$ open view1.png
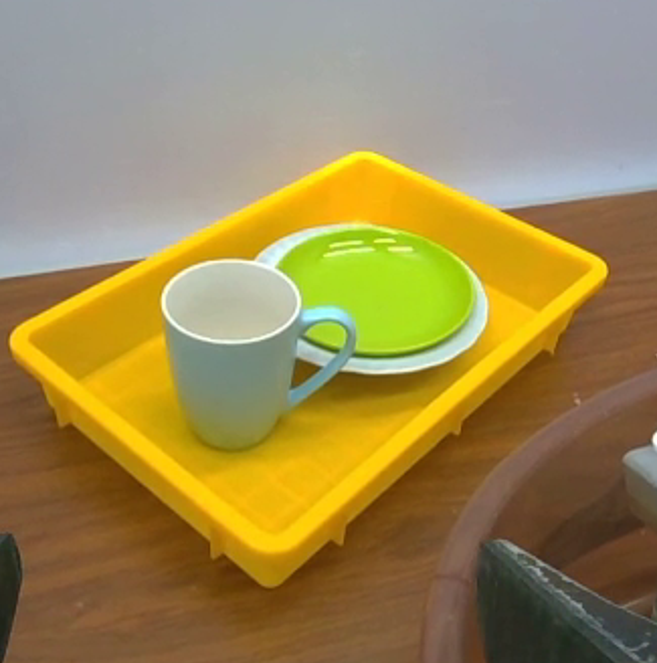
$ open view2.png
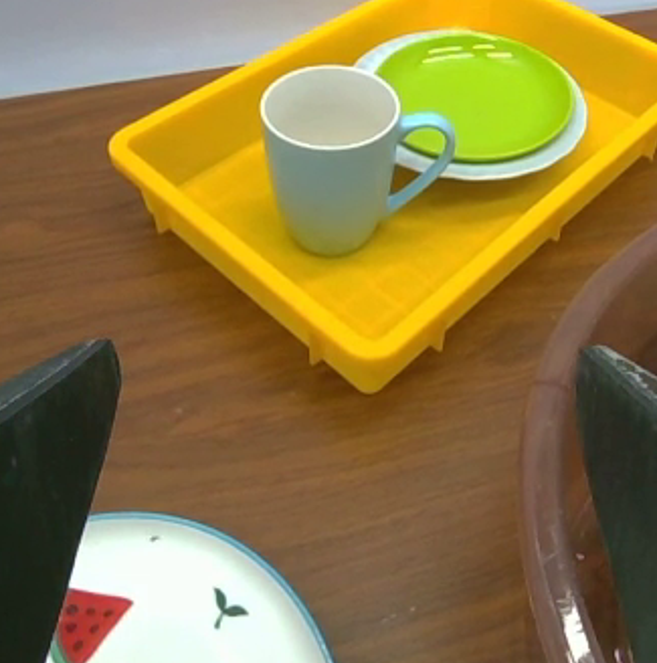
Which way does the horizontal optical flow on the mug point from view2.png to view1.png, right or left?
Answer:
left
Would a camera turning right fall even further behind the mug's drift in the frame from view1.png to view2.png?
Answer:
no
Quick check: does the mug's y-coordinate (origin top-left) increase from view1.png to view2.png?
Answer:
no
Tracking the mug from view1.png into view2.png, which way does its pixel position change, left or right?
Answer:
right
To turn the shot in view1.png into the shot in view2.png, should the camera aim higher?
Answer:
no
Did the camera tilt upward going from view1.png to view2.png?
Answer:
no
